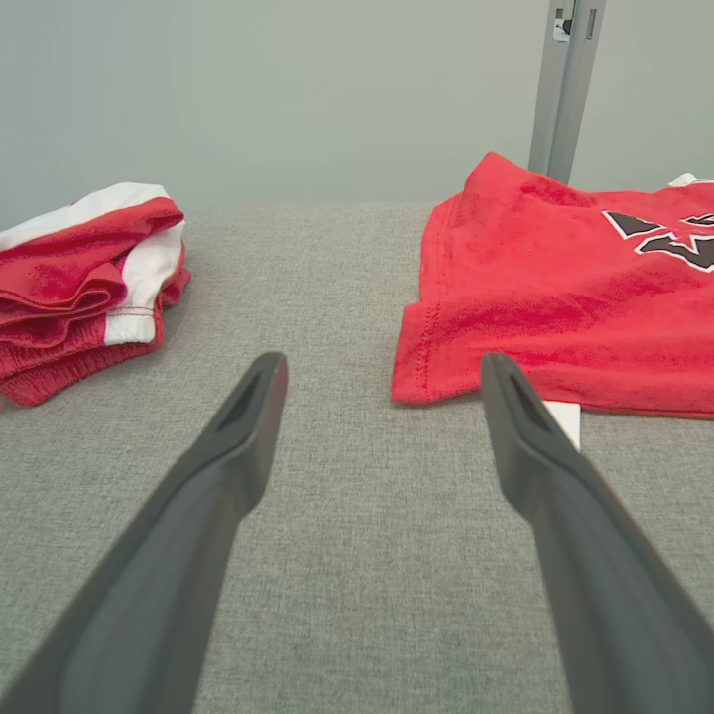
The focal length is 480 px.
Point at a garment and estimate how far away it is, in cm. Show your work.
Pixel: (45, 310)
Opposite edges: (23, 224), (75, 381)
Size in pixels = sqrt((75 - 23)^2 + (381 - 224)^2) = 165 px
True size ≈ 8.4 cm
Depth = focal length * true size / size in pixels = 480 * 8.4 / 165 = 24.4 cm
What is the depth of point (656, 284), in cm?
27.4
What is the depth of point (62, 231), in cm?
24.6
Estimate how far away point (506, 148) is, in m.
0.714
